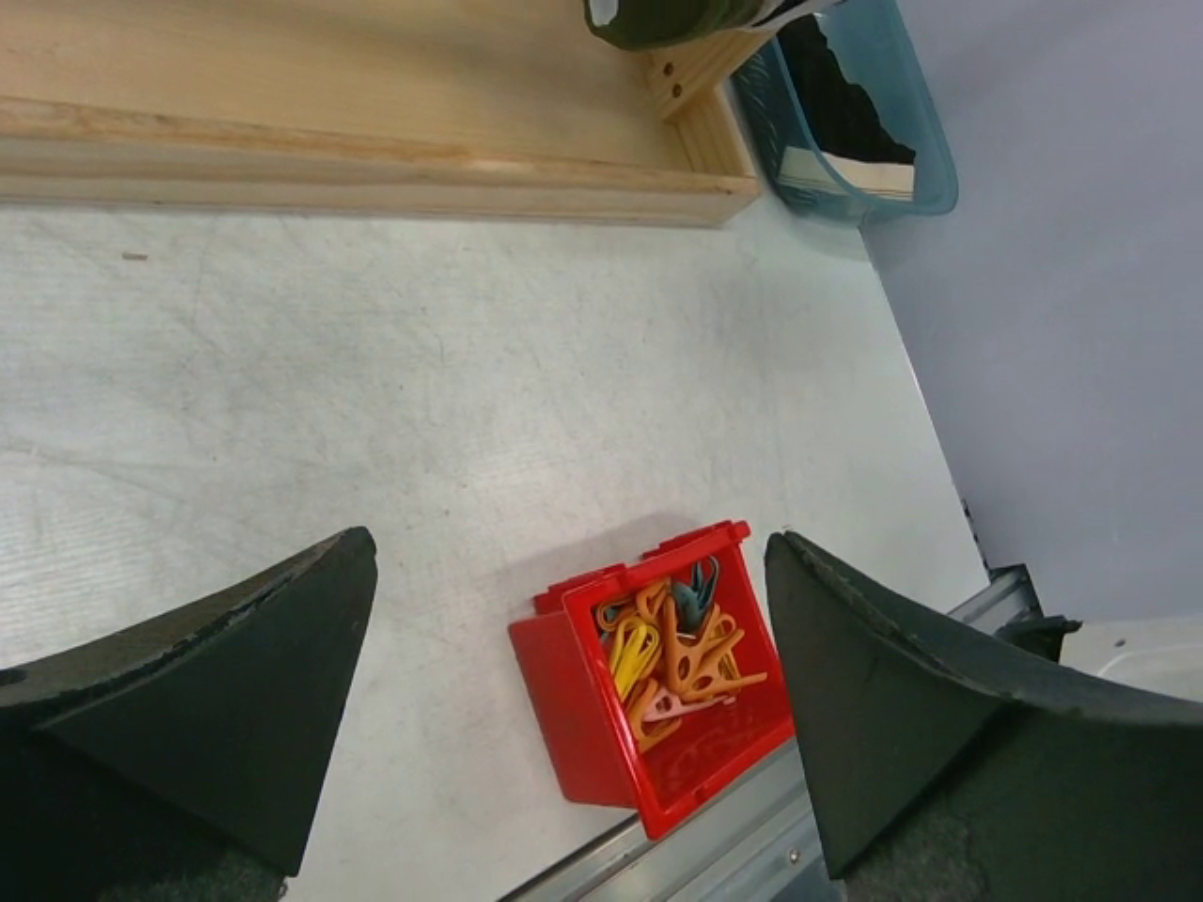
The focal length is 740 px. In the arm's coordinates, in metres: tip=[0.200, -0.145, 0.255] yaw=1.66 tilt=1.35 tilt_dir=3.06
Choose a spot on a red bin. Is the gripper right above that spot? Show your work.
Red bin: at (720, 741)
Where the gripper would land: (256, 665)
Gap right in the image ≈ 0.232 m
Gap up in the image ≈ -0.024 m
Image right, in the arm's axes = (cos(yaw), sin(yaw)) = (cos(1.66), sin(1.66)) = (-0.089, 0.996)
Image up, in the arm's axes = (-sin(yaw), cos(yaw)) = (-0.996, -0.089)
Move = gap right × image right + gap up × image up = 0.232 × (-0.089, 0.996) + (-0.024) × (-0.996, -0.089) = (0.003, 0.233) m
Target = tip + move = (0.200, -0.145) + (0.003, 0.233) = (0.203, 0.088) m
Length of the move = √(0.003² + 0.233²) = 0.233 m
Lined up (within 0.02 m)? 0.233 ≥ 0.02, so no
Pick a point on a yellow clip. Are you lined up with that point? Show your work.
Yellow clip: at (636, 639)
Where the gripper would land: (256, 665)
Gap right in the image ≈ 0.192 m
Gap up in the image ≈ 0.029 m
Image right, in the arm's axes = (cos(yaw), sin(yaw)) = (cos(1.66), sin(1.66)) = (-0.089, 0.996)
Image up, in the arm's axes = (-sin(yaw), cos(yaw)) = (-0.996, -0.089)
Move = gap right × image right + gap up × image up = 0.192 × (-0.089, 0.996) + 0.029 × (-0.996, -0.089) = (-0.046, 0.189) m
Target = tip + move = (0.200, -0.145) + (-0.046, 0.189) = (0.154, 0.044) m
Length of the move = √((-0.046)² + 0.189²) = 0.195 m
Lined up (within 0.02 m)? 0.195 ≥ 0.02, so no
